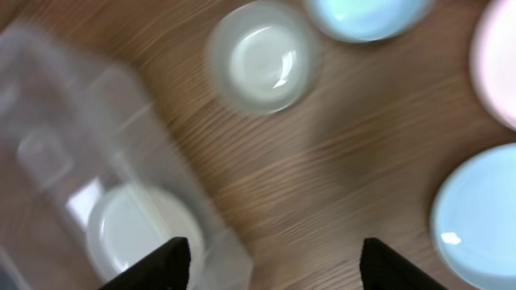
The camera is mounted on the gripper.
1. If you read the photo like a line of Hebrew text, does the white plate at (489, 203) come after or before the middle?
Before
2. Splitting the photo down the middle, which half would be safe to throw away if the light blue plate at (355, 20) is needed, right or left?
Left
